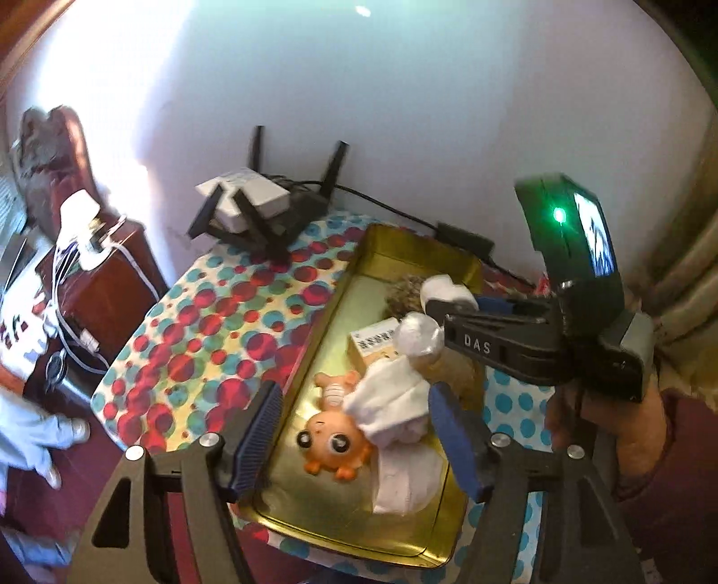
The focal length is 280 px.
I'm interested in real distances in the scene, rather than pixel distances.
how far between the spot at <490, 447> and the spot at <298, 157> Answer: 460 mm.
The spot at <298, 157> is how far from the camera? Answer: 398 mm.
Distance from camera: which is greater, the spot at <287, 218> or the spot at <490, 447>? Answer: The spot at <287, 218>.
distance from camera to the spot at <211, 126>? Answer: 382 mm.
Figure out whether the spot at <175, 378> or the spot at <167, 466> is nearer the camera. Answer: The spot at <167, 466>.
